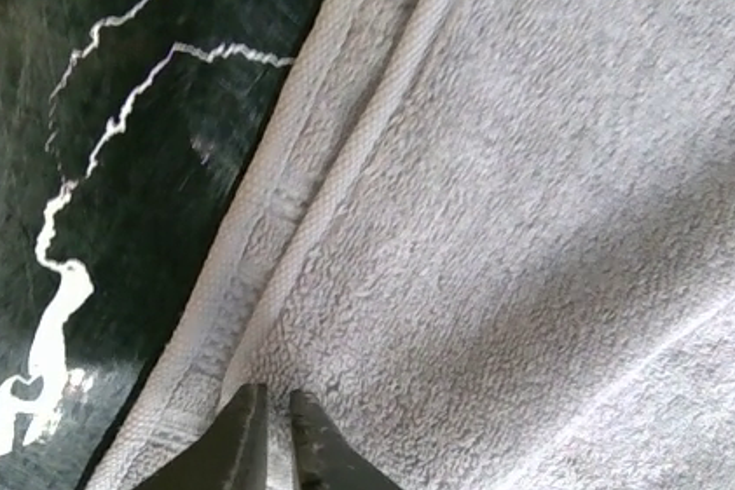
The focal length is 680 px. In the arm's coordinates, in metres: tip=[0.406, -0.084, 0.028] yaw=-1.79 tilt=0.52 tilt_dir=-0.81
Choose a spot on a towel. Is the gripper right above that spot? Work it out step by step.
Towel: pixel (531, 232)
Spot straight below the gripper: (278, 410)
Error right in the image: about 0.063 m
Error up in the image: about 0.033 m
Image right, in the arm's axes = (cos(yaw), sin(yaw)) = (cos(-1.79), sin(-1.79)) = (-0.217, -0.976)
Image up, in the arm's axes = (-sin(yaw), cos(yaw)) = (0.976, -0.217)
Move = error right * image right + error up * image up = 0.063 * (-0.217, -0.976) + 0.033 * (0.976, -0.217) = (0.019, -0.069) m
Target = tip + move = (0.406, -0.084) + (0.019, -0.069) = (0.425, -0.153) m
Distance to move = sqrt(0.019^2 + (-0.069)^2) = 0.072 m
Lined up (within 0.02 m)? 0.072 >= 0.02, so no
